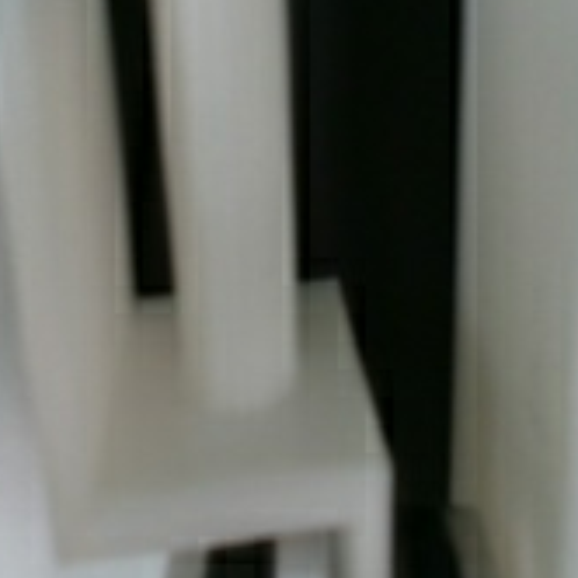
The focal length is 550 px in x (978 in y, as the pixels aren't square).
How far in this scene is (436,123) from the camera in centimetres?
8.2

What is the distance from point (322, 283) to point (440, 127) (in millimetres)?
22

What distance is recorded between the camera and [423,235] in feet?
0.28

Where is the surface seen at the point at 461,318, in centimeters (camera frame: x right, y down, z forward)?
(2.8, 0.3, 8.9)

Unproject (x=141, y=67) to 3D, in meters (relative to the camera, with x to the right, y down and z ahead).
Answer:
(-0.020, -0.017, 0.073)

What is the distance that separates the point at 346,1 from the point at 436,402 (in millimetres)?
40

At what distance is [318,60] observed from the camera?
0.08m

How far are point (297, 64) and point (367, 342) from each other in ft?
0.09

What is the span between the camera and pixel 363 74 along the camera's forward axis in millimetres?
80

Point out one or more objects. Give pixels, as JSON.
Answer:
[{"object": "white round post", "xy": [231, 147]}, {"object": "tall white panel", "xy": [572, 217]}, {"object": "white block", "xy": [224, 443]}]

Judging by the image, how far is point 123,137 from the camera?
75 millimetres

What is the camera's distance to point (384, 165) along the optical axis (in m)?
0.08

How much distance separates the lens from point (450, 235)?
0.09 metres

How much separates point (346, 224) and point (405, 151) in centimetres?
1.1

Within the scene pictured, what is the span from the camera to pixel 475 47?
79mm
